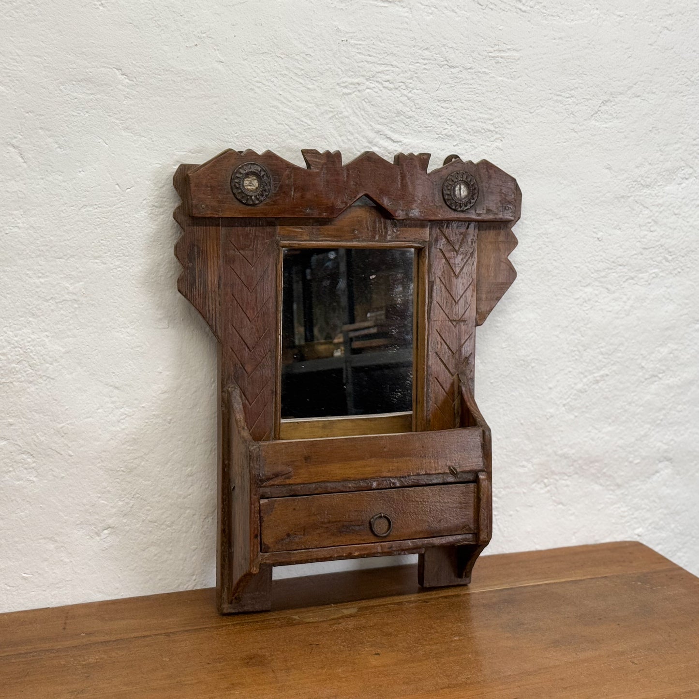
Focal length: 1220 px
(1) How much distance separates the camera from the drawer front at pixel (367, 516)? No need to be exact.
Solution: Somewhere near 1.5 metres.
